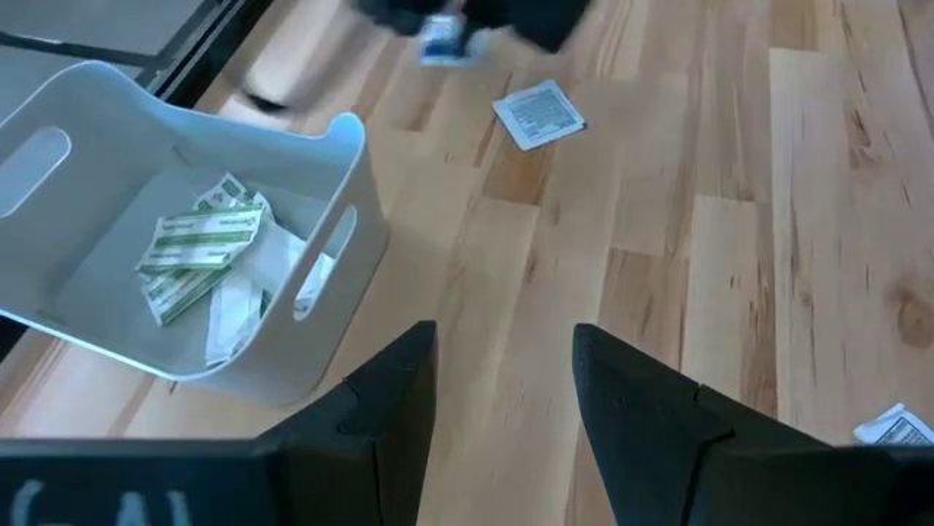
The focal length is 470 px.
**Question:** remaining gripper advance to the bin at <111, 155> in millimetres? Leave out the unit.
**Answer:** 199

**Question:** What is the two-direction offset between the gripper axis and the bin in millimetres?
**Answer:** 234 left, then 21 up

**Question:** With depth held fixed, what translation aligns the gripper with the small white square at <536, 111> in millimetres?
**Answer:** 35 right, then 45 up

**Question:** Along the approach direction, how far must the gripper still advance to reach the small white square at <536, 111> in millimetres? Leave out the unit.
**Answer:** 249

